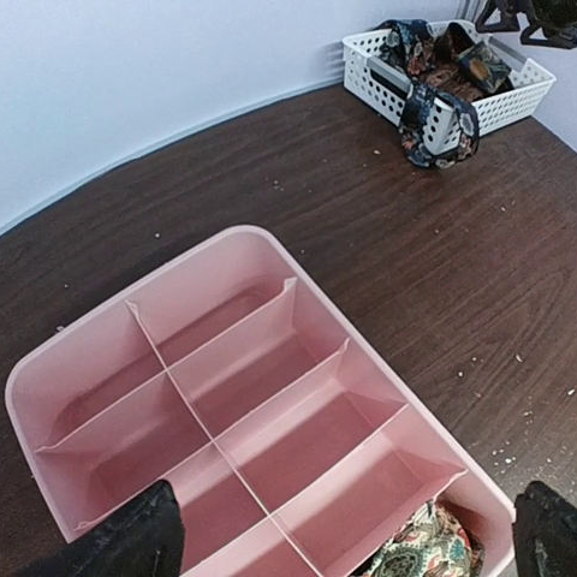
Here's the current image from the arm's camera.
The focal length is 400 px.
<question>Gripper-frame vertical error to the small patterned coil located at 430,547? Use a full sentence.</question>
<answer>For the arm to point straight at the small patterned coil located at 430,547, its up/down shift in the end effector's frame is 13.8 centimeters down.</answer>
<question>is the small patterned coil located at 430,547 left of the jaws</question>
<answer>no</answer>
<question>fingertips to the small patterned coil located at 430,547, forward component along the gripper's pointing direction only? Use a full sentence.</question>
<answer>In the pointing direction, the distance still to close between the jaws and the small patterned coil located at 430,547 is 6.9 centimeters.</answer>
